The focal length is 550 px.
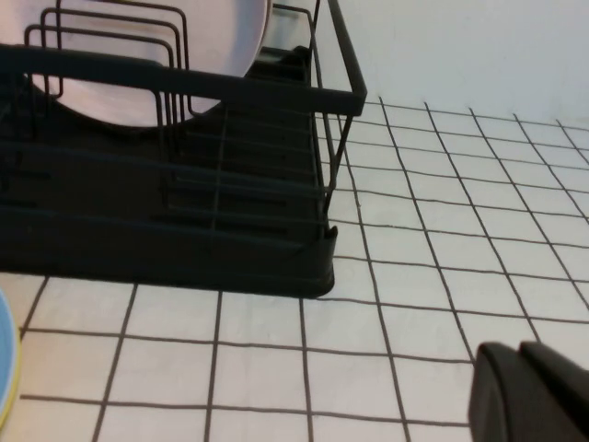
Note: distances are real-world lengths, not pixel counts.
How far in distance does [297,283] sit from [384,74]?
11.23 inches

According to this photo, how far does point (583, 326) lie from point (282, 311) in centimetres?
18.4

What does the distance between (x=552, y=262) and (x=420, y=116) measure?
195 mm

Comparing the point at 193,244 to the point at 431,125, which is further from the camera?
the point at 431,125

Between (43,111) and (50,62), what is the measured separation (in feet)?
0.59

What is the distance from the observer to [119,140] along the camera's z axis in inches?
15.76

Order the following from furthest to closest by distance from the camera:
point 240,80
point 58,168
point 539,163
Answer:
point 539,163
point 58,168
point 240,80

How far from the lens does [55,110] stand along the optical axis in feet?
1.35

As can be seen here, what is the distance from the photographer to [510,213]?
41.9cm

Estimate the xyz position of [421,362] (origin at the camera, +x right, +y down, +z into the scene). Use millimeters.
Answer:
(70, 71, 294)

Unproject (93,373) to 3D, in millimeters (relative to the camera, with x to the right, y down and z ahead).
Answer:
(-89, 67, 257)

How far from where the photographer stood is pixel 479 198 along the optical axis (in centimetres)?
42.8

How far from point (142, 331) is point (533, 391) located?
0.22 meters

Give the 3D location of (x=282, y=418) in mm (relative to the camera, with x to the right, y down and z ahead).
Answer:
(-2, 87, 255)

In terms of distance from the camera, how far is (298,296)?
314 mm

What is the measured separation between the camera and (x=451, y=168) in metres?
0.45

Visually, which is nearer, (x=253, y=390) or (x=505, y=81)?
(x=253, y=390)

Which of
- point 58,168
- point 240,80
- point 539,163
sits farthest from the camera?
point 539,163

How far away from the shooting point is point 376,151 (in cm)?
45.7

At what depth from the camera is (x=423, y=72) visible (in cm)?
52.2

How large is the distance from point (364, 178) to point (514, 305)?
143mm

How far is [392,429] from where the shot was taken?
261 mm

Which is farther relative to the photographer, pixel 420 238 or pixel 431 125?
pixel 431 125
